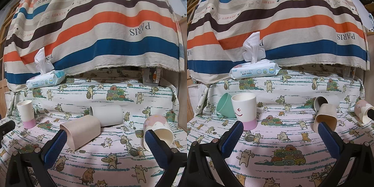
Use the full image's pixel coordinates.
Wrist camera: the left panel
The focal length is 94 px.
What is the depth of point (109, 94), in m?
0.363
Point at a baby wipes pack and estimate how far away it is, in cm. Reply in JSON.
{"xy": [46, 80], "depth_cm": 35.6}
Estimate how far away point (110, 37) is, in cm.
28.0
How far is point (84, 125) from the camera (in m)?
0.236
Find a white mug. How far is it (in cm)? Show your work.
Position in the image: (107, 115)
Edges: (106, 105), (107, 126)
Apparent size = sqrt((107 - 106)^2 + (126 - 105)^2) = 21 px
Actual size: about 7.4 cm
Distance from the camera = focal length * actual size / apparent size = 94 * 7.4 / 21 = 33.1 cm
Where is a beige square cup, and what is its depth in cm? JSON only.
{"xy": [82, 132], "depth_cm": 22.4}
